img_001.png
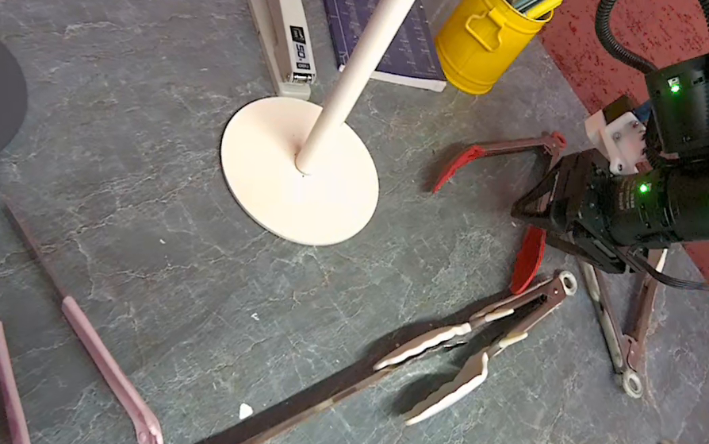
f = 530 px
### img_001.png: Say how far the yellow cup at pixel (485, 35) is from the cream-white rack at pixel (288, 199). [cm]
28.7

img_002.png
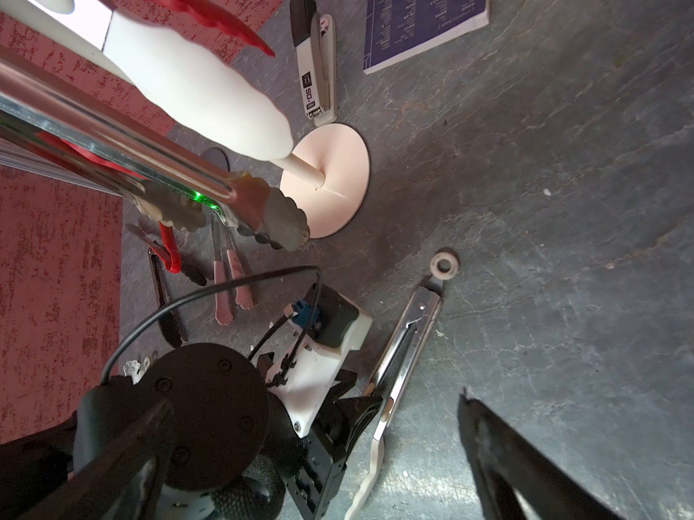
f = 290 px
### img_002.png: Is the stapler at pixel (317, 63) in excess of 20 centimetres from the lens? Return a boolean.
True

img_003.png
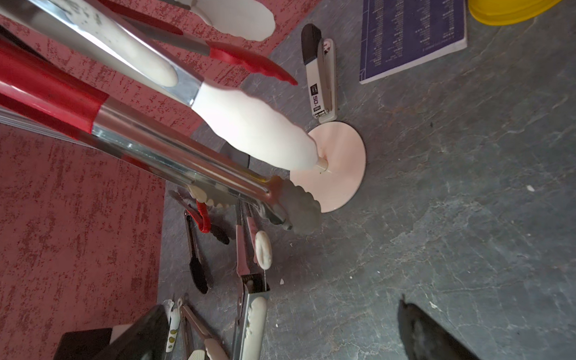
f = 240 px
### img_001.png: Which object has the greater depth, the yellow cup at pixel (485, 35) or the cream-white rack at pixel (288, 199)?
yellow cup

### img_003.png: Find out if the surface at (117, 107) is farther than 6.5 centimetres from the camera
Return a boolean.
True

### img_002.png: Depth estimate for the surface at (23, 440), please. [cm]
14.0

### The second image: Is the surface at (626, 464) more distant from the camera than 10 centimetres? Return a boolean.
True

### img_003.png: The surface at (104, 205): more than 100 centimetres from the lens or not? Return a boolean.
False

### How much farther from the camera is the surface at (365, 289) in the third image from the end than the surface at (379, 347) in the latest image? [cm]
15.6

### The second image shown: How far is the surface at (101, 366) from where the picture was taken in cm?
66.3

